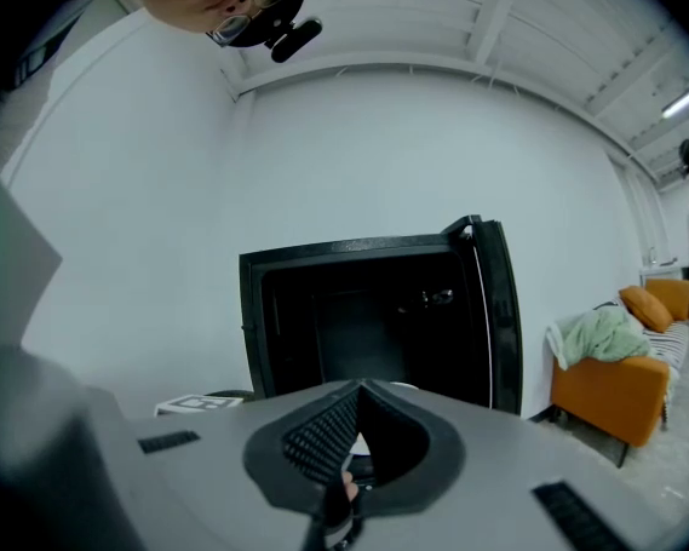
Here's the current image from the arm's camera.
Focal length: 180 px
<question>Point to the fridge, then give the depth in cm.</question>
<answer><372, 310>, 54 cm</answer>
